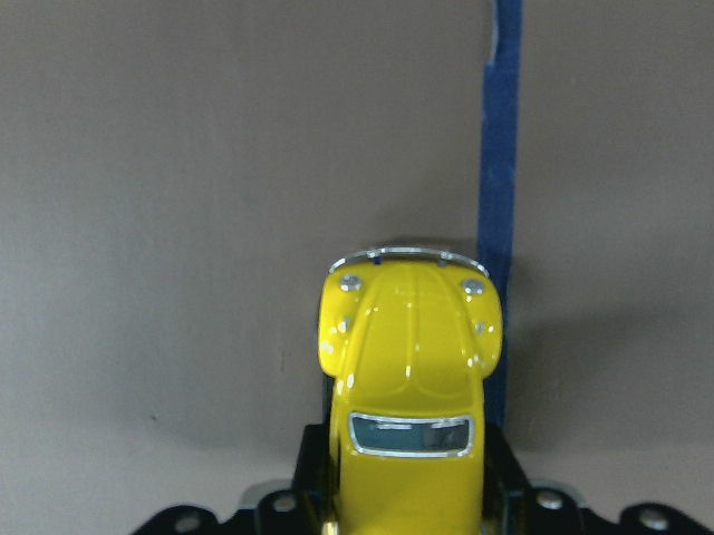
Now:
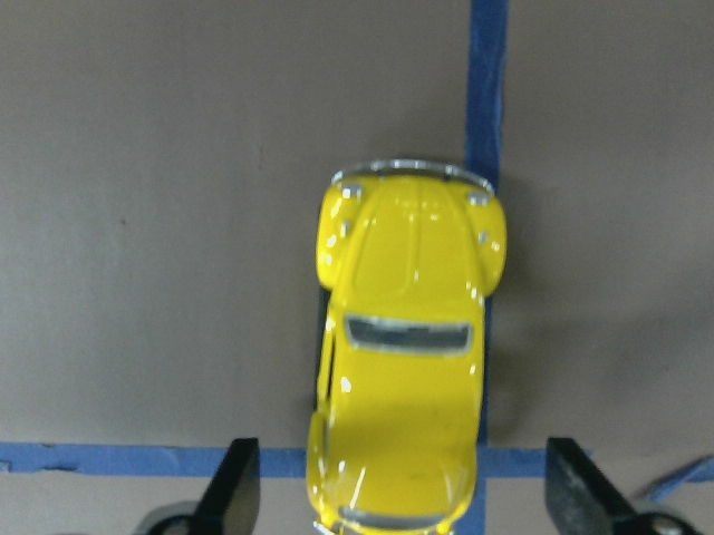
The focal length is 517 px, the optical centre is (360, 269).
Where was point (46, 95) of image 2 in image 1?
[61, 205]
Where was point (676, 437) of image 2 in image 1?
[688, 510]
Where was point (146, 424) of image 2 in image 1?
hidden
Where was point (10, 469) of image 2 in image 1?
out of view
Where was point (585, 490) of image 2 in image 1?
on the gripper
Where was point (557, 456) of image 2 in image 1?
on the gripper
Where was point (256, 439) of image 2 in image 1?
on the gripper
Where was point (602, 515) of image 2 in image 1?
on the gripper
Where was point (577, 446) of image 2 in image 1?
on the gripper
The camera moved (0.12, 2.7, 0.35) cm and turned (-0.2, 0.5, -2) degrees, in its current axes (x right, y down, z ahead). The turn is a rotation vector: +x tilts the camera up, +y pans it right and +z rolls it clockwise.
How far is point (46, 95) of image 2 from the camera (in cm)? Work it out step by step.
Same point in image 1: (61, 205)
Lens distortion: small
With the camera's turn undone = (61, 205) rotated by (0.2, -0.5, 2) degrees = (57, 192)
Disparity in y = 192 - 95 = 97 px
Pixels from centre = 192 - 269 = -77 px
Depth = (focal length · move down - pixels from centre · move ahead) / disparity = (517 · 2.7 - (-77) · 0.35) / 97 = (1395.9 - (-26.95)) / 97 = 1422.85 / 97 = 14.7 cm
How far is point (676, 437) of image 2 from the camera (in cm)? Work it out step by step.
Same point in image 1: (688, 510)
Lens distortion: small
With the camera's turn undone = (688, 510) rotated by (0.2, -0.5, 2) degrees = (673, 518)
Disparity in y = 518 - 437 = 81 px
Pixels from centre = 518 - 269 = 249 px
Depth = (focal length · move down - pixels from centre · move ahead) / disparity = (517 · 2.7 - 249 · 0.35) / 81 = (1395.9 - 87.15) / 81 = 1308.75 / 81 = 16.2 cm
